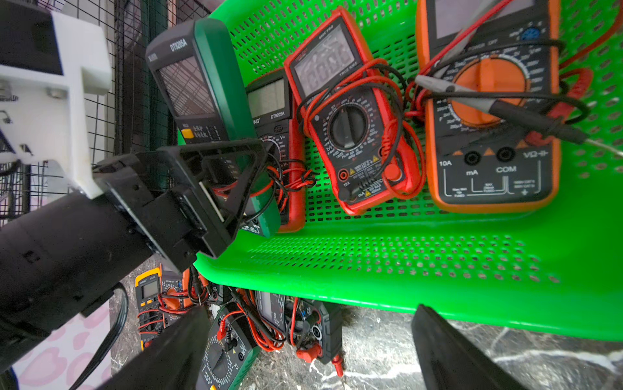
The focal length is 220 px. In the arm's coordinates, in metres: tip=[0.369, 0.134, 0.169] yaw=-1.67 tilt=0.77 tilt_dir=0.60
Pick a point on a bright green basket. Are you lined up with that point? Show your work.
Bright green basket: at (404, 279)
Spot straight below the gripper: (356, 285)
Gap right in the image ≈ 0.030 m
Gap up in the image ≈ 0.006 m
Image right, in the arm's axes = (cos(yaw), sin(yaw)) = (cos(-1.67), sin(-1.67)) = (-0.099, -0.995)
Image up, in the arm's axes = (-sin(yaw), cos(yaw)) = (0.995, -0.099)
Move = gap right · image right + gap up · image up = 0.030 · (-0.099, -0.995) + 0.006 · (0.995, -0.099) = (0.003, -0.030) m
Goal = tip + move = (0.369, 0.134) + (0.003, -0.030) = (0.372, 0.104) m
Length of the move = √(0.003² + (-0.030)²) = 0.030 m
Lined up (within 0.02 m)? 0.030 ≥ 0.02, so no
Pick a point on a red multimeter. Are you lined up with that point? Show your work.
Red multimeter: at (350, 111)
Spot straight below the gripper: (356, 285)
Gap right in the image ≈ -0.016 m
Gap up in the image ≈ 0.130 m
Image right, in the arm's axes = (cos(yaw), sin(yaw)) = (cos(-1.67), sin(-1.67)) = (-0.099, -0.995)
Image up, in the arm's axes = (-sin(yaw), cos(yaw)) = (0.995, -0.099)
Move = gap right · image right + gap up · image up = -0.016 · (-0.099, -0.995) + 0.130 · (0.995, -0.099) = (0.131, 0.003) m
Goal = tip + move = (0.369, 0.134) + (0.131, 0.003) = (0.500, 0.137) m
Length of the move = √(0.131² + 0.003²) = 0.131 m
Lined up (within 0.02 m)? 0.131 ≥ 0.02, so no
